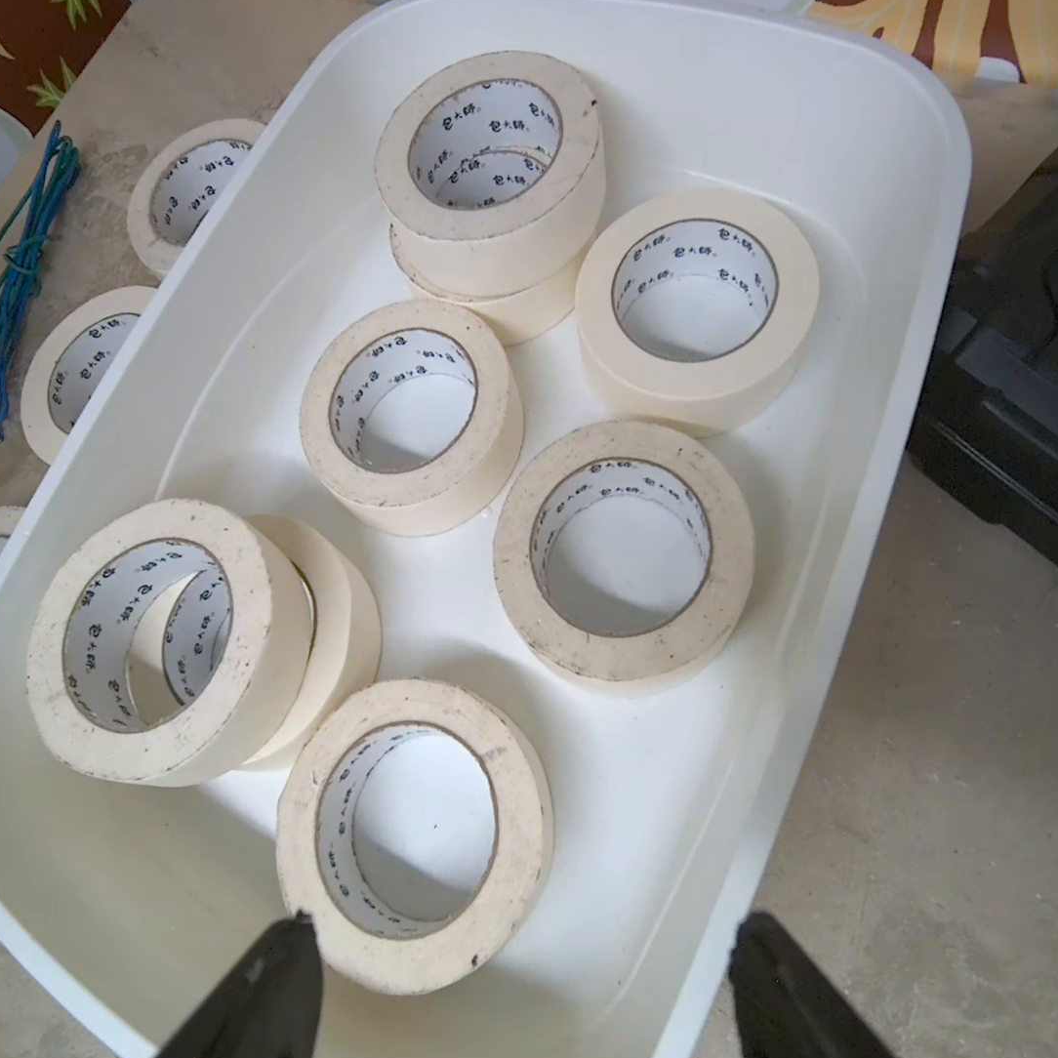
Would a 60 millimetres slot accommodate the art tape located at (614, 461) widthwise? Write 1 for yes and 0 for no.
0
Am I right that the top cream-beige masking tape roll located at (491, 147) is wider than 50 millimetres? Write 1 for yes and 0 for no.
1
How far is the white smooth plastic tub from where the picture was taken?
285 millimetres
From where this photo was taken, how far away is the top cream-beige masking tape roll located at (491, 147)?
376 millimetres
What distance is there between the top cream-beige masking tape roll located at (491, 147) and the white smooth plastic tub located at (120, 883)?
397 millimetres
